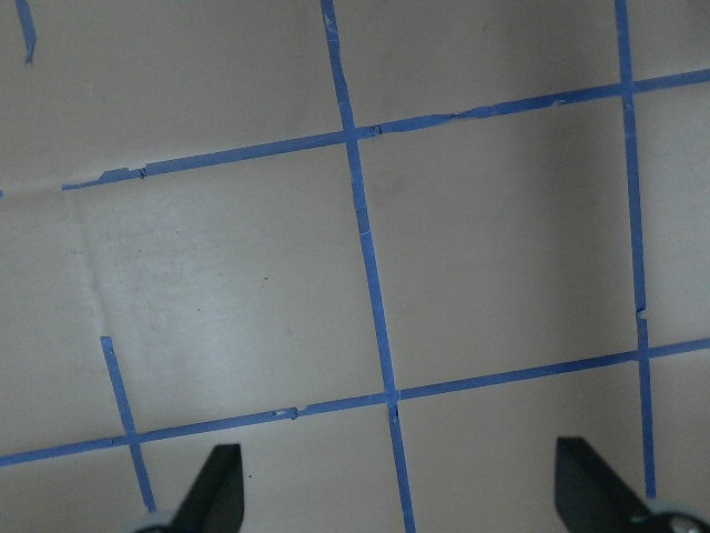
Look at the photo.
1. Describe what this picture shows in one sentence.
A flat, beige-grey surface is marked with a slightly worn grid of blue tape, with dark gripper fingers visible at the bottom edge and nothing placed on the grid.
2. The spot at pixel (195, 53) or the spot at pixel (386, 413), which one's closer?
spot at pixel (195, 53)
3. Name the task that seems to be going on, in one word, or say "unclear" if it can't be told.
Unclear
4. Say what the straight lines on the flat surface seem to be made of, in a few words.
Blue adhesive tape
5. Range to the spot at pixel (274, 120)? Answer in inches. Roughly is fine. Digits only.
17
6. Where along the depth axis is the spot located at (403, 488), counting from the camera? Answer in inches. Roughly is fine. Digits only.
20
